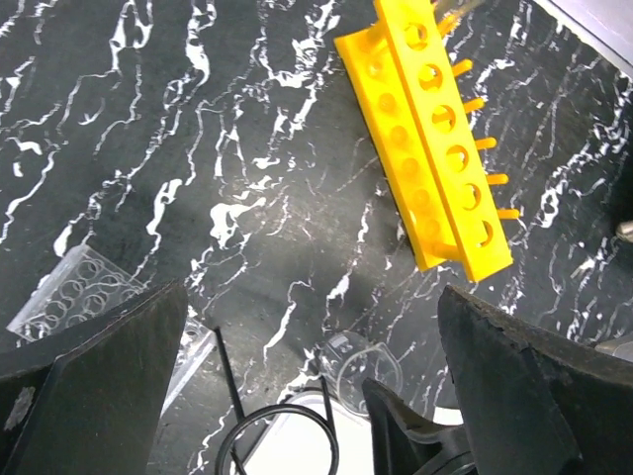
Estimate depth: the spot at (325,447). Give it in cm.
40.8 cm

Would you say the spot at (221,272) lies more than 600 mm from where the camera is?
no

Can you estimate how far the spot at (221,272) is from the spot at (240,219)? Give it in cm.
5.0 cm

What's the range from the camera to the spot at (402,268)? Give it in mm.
424 mm

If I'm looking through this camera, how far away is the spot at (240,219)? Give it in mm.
380 mm

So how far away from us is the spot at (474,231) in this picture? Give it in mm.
343 mm

